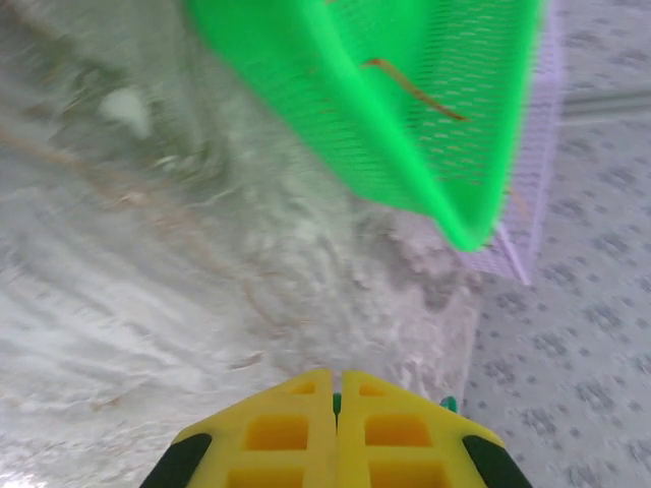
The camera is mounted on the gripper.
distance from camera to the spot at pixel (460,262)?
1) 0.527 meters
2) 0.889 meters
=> 1
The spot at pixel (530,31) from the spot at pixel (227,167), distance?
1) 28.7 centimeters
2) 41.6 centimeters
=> 1
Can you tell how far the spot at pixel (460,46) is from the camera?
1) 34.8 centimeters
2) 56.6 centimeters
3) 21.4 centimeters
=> 1
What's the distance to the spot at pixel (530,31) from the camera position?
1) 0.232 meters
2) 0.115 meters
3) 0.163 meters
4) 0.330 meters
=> 4
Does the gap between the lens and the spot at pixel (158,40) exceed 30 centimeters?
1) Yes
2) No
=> 2
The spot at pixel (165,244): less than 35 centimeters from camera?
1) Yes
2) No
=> 1
